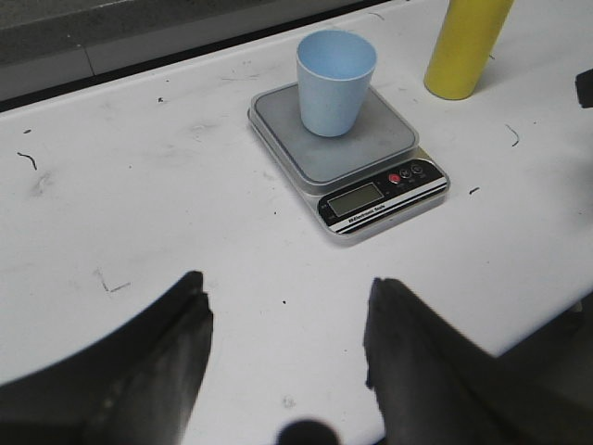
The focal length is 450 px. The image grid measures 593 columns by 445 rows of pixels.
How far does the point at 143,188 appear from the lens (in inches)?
18.29

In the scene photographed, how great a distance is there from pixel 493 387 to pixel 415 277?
35.7cm

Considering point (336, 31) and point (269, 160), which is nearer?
point (336, 31)

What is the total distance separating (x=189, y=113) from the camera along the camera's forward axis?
536mm

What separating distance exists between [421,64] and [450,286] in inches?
13.16

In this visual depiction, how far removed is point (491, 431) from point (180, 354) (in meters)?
0.060

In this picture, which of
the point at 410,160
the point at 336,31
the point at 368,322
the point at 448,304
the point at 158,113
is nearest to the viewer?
the point at 368,322

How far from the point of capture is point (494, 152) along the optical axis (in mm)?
522

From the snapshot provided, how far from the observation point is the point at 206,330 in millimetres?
114

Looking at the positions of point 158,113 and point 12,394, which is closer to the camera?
point 12,394

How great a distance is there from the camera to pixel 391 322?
0.343ft

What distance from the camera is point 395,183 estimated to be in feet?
1.500

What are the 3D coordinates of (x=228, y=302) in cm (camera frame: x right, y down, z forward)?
(-5.9, 8.7, 39.3)

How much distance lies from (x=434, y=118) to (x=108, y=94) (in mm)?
393

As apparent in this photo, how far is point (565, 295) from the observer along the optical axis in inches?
16.31

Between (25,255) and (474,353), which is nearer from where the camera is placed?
(474,353)

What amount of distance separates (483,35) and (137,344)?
523 millimetres

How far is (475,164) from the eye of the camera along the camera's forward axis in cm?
50.9

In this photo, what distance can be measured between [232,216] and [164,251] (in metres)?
0.072

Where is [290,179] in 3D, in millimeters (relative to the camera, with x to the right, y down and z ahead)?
(-7, -23, 459)

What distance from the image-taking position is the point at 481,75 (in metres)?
0.609

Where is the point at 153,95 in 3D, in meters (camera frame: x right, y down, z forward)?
(-0.174, -0.128, 0.553)

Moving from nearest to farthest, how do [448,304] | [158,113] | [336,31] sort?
1. [448,304]
2. [336,31]
3. [158,113]
